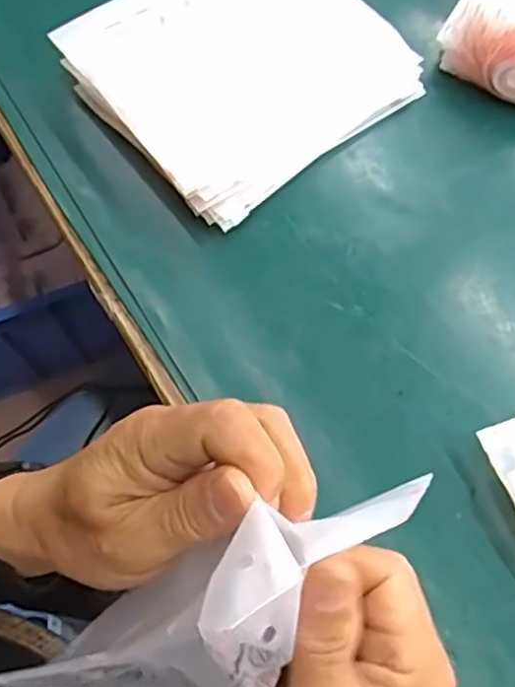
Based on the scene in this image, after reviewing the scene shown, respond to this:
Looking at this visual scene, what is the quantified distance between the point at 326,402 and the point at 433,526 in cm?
9.3

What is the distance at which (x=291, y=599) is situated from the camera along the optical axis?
208mm

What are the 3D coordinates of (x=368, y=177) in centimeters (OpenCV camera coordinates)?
(7.5, -11.1, 45.4)

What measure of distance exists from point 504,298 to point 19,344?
2.472ft

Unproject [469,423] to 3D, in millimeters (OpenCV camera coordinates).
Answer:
(126, 48, 393)

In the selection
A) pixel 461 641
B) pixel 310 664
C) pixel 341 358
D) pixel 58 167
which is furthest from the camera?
pixel 58 167

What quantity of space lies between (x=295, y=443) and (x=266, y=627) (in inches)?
3.15

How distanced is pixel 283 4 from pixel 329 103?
8.3cm

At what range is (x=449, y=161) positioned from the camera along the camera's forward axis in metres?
0.465

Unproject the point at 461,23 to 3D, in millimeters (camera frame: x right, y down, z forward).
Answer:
(138, -215, 456)

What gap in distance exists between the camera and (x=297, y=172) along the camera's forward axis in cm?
45.3

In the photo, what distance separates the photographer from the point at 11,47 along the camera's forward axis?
0.466 meters

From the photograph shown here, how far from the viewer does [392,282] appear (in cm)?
42.4

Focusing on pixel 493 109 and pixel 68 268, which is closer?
pixel 493 109

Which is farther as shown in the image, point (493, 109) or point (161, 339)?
point (493, 109)

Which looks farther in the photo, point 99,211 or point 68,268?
point 68,268

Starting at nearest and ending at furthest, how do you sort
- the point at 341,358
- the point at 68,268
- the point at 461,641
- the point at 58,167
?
the point at 461,641 < the point at 341,358 < the point at 58,167 < the point at 68,268

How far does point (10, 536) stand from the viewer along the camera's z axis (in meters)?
0.291

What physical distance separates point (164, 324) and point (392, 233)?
6.27 inches

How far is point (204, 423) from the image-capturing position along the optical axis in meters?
0.243

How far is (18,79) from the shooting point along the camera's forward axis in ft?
1.508

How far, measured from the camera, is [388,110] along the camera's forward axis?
1.553 feet

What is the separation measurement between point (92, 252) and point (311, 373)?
0.524 feet
